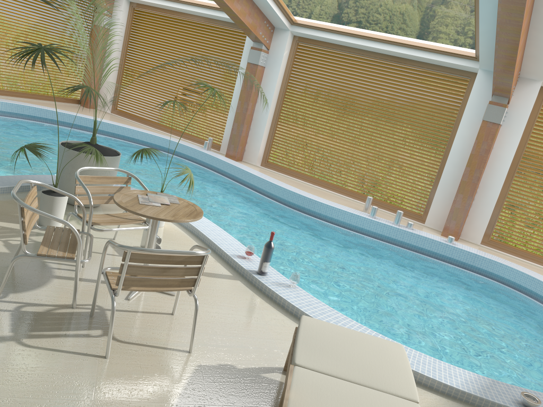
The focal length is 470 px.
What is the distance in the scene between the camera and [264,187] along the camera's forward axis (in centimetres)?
924

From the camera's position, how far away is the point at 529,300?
7131mm

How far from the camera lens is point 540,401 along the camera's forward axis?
342 centimetres

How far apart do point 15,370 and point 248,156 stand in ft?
28.3

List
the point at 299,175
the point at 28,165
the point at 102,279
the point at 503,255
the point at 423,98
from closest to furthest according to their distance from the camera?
the point at 102,279, the point at 28,165, the point at 503,255, the point at 423,98, the point at 299,175

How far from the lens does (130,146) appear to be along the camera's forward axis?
419 inches

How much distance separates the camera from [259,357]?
330 centimetres

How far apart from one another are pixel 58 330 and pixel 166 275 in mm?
787

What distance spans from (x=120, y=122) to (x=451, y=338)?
31.9 feet

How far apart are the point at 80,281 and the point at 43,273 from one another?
29cm

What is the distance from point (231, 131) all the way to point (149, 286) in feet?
26.4

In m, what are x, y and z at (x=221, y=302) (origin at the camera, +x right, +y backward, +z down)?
(-0.42, -3.96, 0.83)

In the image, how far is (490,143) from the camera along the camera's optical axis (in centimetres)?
822

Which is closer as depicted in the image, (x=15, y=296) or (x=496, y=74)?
(x=15, y=296)

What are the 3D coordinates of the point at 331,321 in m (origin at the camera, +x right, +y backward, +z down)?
(0.51, -3.95, 0.99)

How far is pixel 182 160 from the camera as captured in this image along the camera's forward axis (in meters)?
10.7

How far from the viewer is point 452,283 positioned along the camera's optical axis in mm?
6976

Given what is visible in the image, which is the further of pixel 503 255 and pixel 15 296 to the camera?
pixel 503 255

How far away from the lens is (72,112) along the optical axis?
11032 millimetres

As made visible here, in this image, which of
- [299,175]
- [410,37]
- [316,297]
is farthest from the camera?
[410,37]

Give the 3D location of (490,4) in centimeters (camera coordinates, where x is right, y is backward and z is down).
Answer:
(297, -637, -270)

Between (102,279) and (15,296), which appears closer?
(15,296)

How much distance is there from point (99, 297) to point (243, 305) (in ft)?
3.83
